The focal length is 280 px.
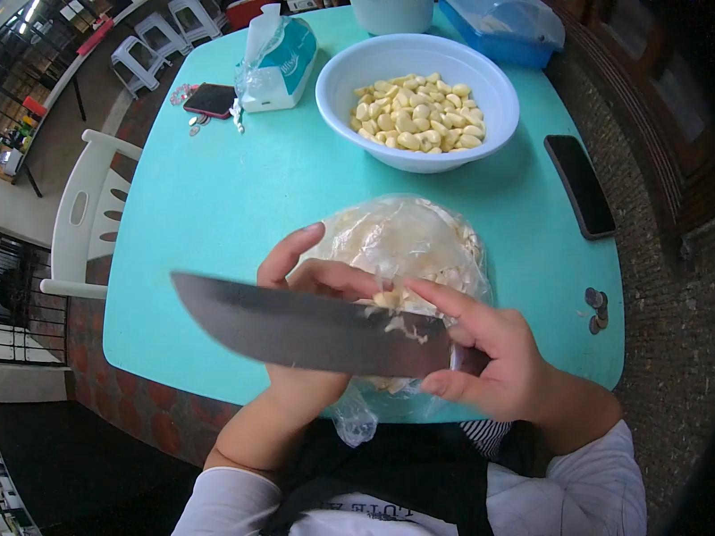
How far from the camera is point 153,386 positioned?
0.995 metres

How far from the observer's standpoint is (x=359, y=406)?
216mm

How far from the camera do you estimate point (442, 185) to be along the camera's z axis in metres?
0.332

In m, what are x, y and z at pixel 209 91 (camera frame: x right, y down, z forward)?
(-0.303, -0.389, 0.437)

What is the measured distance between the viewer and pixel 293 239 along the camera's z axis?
14.6 cm

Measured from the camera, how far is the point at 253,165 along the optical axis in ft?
1.275

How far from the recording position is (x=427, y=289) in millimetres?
167

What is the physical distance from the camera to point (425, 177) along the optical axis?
33.6cm

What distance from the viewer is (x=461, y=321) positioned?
158 millimetres

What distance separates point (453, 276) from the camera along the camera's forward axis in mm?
248
